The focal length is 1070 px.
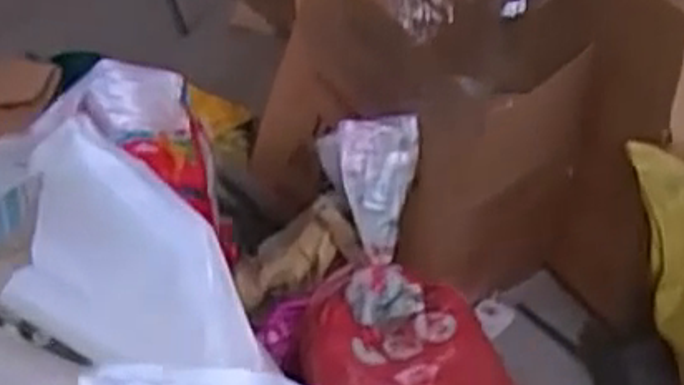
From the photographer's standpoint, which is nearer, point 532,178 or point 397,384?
point 397,384

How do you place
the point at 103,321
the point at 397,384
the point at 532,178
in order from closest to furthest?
the point at 103,321
the point at 397,384
the point at 532,178

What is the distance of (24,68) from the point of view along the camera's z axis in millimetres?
1868

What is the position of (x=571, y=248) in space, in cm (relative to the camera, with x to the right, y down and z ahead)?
(31.7, 7.7, 146.1)

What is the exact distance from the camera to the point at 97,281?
0.935 meters

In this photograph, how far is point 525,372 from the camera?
1.485m

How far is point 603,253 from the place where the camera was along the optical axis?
1455mm

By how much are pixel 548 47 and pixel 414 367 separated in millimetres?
484

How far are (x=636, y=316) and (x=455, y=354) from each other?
38.8cm

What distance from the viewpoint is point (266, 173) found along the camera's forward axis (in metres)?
1.543

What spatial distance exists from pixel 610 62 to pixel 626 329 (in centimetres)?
43.2

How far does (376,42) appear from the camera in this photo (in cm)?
146.7

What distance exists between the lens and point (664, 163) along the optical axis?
133.9 centimetres

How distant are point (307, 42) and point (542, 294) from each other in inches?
20.42

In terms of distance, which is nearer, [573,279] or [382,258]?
[382,258]

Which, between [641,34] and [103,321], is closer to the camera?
[103,321]

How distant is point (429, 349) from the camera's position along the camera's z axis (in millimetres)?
1276

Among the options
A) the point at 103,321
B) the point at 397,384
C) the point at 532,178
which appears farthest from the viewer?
the point at 532,178

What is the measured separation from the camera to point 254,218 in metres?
1.579

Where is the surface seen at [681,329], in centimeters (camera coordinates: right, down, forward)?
(41.8, 16.8, 129.6)

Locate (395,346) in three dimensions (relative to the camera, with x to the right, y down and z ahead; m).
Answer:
(0.065, 0.186, 1.287)

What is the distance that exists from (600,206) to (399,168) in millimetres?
280

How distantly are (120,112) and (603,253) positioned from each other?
2.193 feet
